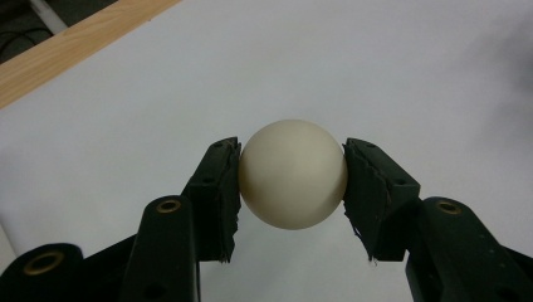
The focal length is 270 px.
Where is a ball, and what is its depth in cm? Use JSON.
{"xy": [293, 171], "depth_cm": 7.9}
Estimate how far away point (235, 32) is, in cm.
31.0
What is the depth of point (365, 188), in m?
0.083
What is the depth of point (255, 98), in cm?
26.6
